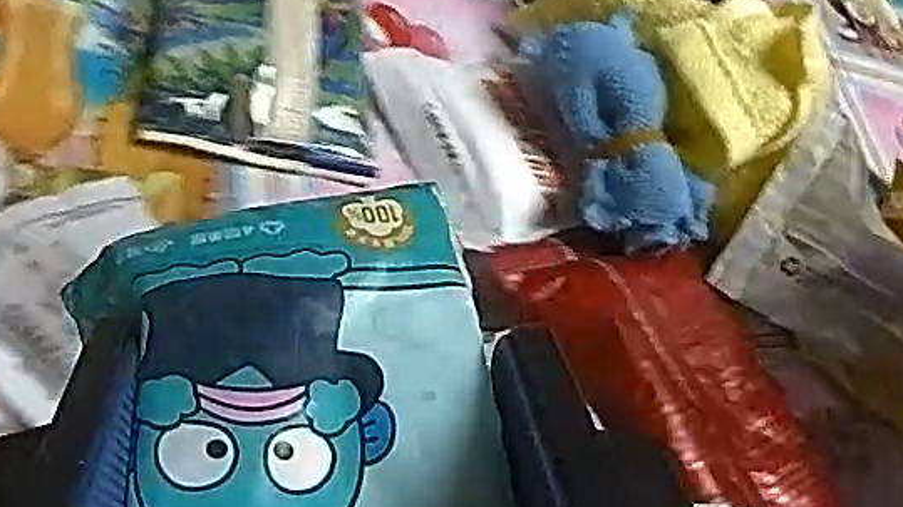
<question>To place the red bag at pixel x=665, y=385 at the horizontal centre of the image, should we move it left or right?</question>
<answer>left</answer>
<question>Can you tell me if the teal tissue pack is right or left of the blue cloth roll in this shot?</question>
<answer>left</answer>
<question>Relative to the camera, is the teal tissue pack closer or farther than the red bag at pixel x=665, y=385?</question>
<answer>closer</answer>
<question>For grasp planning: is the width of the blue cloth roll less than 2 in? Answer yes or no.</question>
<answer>yes</answer>
